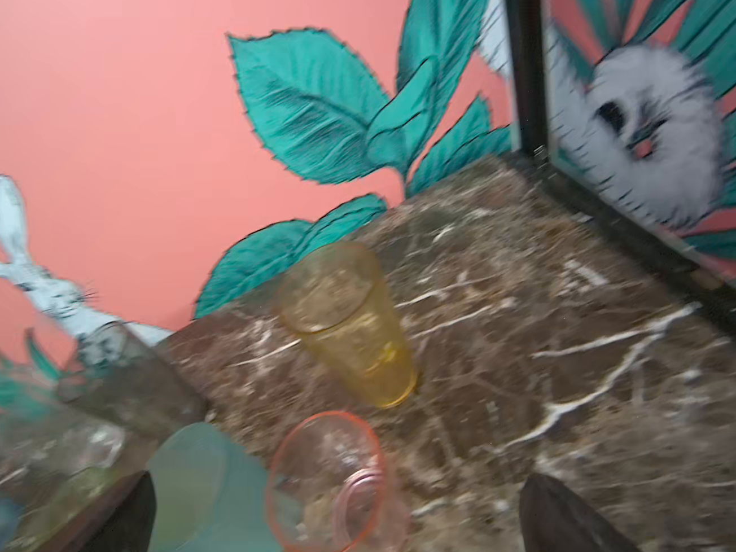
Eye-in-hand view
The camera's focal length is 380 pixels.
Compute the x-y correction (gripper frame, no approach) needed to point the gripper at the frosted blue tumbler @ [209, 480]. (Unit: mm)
It's 80 mm left and 139 mm down.
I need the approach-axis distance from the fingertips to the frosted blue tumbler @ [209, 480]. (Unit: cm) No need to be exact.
11 cm in the pointing direction.
